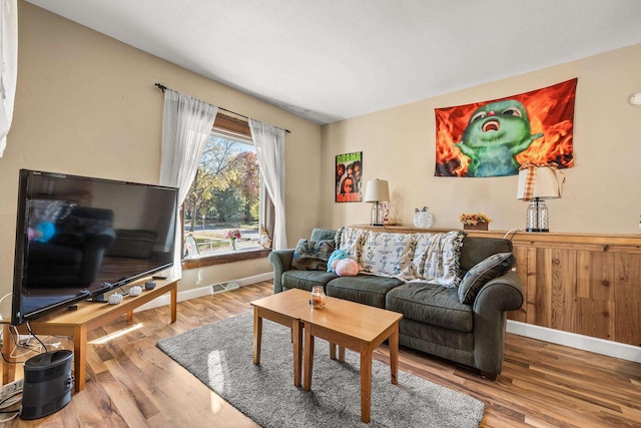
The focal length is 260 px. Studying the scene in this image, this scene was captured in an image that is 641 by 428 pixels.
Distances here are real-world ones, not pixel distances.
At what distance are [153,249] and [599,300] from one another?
12.7ft

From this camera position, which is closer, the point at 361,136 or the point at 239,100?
the point at 239,100

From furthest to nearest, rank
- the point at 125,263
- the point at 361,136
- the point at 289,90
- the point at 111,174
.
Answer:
the point at 361,136 > the point at 289,90 > the point at 111,174 > the point at 125,263

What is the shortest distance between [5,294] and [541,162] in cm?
500

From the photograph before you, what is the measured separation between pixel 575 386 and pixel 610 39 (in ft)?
9.52

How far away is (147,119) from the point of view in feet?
9.11

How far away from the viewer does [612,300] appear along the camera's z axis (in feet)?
6.95

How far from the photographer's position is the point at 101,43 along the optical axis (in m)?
2.47

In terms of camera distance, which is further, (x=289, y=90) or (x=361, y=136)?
(x=361, y=136)

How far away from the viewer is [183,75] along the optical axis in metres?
3.05

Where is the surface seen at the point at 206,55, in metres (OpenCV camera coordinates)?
(-1.19, -1.65, 2.73)

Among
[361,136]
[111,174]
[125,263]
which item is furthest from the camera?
[361,136]

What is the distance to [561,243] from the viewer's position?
2287 millimetres

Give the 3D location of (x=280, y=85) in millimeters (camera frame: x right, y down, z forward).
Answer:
(-509, -1648, 3369)

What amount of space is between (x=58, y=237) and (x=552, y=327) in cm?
380

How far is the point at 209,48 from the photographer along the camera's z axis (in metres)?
2.61

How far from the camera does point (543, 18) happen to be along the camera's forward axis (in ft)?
6.96

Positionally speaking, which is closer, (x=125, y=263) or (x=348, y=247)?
(x=125, y=263)

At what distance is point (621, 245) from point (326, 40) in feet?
9.88

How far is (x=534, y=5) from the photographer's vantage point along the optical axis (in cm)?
199

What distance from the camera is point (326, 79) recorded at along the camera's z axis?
10.4 feet

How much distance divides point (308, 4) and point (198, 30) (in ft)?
3.43

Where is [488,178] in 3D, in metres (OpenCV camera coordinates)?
(2.01, -0.42, 3.13)
